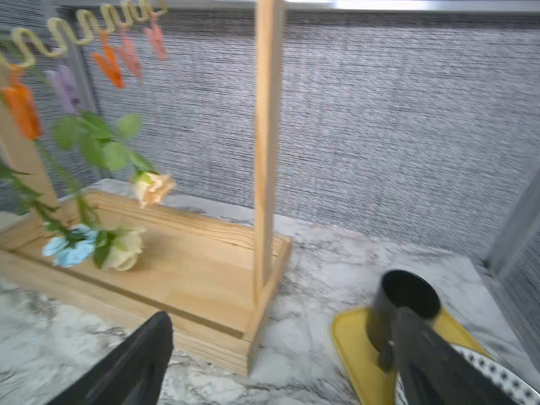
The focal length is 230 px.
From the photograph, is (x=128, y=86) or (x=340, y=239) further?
(x=128, y=86)

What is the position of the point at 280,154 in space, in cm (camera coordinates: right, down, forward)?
(2.9, -12.0, 59.3)

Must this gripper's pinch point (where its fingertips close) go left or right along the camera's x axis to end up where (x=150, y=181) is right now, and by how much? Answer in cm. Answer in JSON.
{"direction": "left", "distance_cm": 20.0}

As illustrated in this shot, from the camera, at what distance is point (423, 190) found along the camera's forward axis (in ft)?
1.606

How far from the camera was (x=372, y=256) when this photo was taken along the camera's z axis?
1.717 ft

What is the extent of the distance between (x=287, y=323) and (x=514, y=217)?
1.664 feet

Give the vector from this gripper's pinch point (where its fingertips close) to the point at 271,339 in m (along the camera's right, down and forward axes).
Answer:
(-0.002, 0.151, 0.265)

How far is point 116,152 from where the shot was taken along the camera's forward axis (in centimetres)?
35.1

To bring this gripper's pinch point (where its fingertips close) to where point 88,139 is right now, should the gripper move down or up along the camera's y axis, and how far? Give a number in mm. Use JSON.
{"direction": "up", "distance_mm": 135}

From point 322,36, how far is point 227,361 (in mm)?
559

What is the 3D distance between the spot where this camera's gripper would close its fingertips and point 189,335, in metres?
0.274

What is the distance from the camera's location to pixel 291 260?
0.508 m

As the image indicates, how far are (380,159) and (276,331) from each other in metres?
0.395

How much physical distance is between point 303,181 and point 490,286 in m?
0.464

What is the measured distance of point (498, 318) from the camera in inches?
15.38

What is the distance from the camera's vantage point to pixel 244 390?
0.999 feet

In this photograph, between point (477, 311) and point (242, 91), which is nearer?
point (477, 311)

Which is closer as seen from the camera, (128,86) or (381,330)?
(381,330)

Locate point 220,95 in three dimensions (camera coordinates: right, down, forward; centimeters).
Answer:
(-12.6, -26.0, 59.4)

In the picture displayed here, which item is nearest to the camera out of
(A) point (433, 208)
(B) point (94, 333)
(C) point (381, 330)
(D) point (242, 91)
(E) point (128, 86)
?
(C) point (381, 330)

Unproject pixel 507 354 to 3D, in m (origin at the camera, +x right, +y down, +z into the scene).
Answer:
(0.374, 0.222, 0.340)

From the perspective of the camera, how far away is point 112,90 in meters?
0.693

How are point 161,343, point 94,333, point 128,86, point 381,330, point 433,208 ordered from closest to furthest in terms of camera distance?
point 161,343 < point 381,330 < point 94,333 < point 433,208 < point 128,86

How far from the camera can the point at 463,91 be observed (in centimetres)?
39.6

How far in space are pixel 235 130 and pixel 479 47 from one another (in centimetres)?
52.6

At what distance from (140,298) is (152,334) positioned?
1.336 feet

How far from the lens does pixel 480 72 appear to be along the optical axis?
0.377 m
